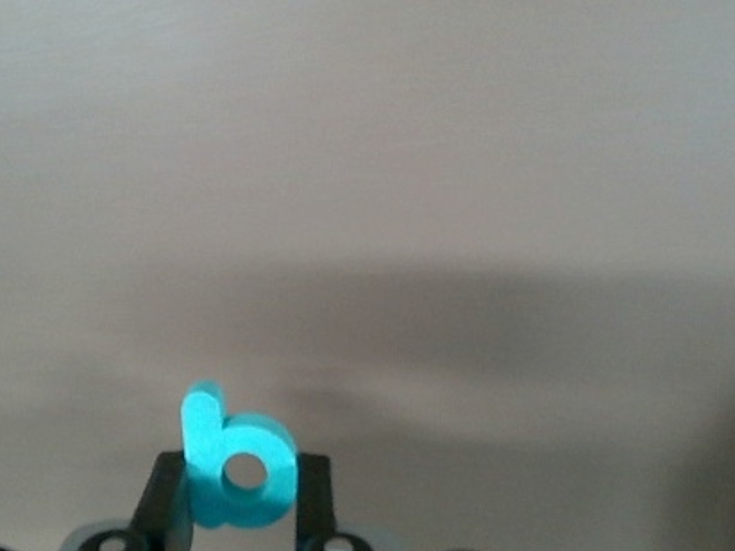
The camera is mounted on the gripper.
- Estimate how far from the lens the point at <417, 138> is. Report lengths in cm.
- 21.0 centimetres
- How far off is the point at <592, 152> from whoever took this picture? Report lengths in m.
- 0.216 metres
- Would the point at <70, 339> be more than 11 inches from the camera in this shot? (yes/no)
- no
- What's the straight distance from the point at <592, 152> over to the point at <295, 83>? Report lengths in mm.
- 92 millimetres
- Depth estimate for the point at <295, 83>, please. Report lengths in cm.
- 20.3 centimetres
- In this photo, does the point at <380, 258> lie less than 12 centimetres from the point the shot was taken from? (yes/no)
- no
